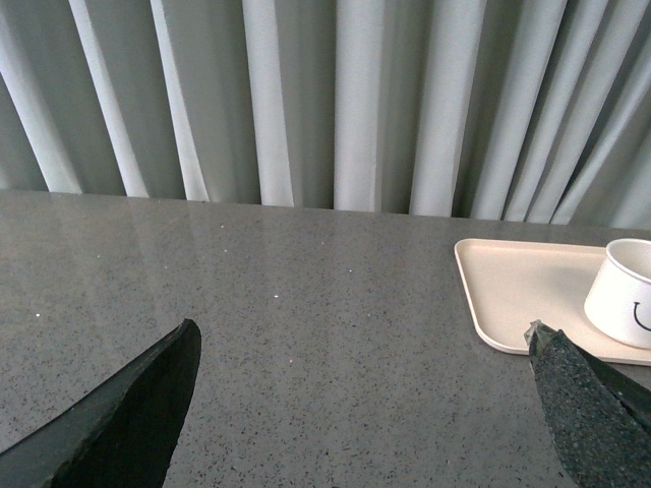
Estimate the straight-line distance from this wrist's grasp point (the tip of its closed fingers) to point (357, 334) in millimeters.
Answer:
343

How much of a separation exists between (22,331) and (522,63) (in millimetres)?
691

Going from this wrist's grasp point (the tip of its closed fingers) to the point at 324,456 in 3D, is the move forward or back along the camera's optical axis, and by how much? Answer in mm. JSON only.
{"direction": "forward", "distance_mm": 217}

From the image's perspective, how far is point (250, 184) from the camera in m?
0.735

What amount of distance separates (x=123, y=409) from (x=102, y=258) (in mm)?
569

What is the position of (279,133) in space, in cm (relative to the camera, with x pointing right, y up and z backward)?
(-7.1, 18.1, -63.0)

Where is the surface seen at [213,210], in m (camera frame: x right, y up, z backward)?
(-0.193, 0.068, -0.701)

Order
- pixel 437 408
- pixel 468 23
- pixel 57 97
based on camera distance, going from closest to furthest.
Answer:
pixel 437 408 → pixel 468 23 → pixel 57 97

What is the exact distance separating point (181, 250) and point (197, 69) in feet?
0.869

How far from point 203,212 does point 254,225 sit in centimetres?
10.2

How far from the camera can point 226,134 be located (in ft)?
2.200

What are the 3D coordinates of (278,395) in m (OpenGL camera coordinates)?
(-0.042, -0.132, -0.367)

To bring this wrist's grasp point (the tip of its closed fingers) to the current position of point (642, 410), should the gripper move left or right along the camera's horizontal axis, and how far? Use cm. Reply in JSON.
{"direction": "right", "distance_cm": 4.6}

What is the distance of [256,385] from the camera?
377 millimetres

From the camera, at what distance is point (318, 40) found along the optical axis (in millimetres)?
583

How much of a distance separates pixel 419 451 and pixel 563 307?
10.93 inches

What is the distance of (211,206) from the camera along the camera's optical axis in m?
0.713

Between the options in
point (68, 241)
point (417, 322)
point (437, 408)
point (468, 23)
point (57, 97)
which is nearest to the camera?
point (437, 408)

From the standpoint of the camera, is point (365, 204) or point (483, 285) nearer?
point (483, 285)

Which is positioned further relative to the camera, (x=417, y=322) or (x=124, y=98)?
(x=124, y=98)

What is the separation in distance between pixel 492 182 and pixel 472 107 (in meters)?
0.124

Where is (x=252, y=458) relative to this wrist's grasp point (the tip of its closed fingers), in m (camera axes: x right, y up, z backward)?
(-0.065, -0.142, -0.215)

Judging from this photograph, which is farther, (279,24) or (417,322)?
(279,24)

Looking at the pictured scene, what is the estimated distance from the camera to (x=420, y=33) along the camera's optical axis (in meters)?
0.563

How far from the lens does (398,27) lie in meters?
0.549

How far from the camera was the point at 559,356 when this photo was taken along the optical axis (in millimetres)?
86

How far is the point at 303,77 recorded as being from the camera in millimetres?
601
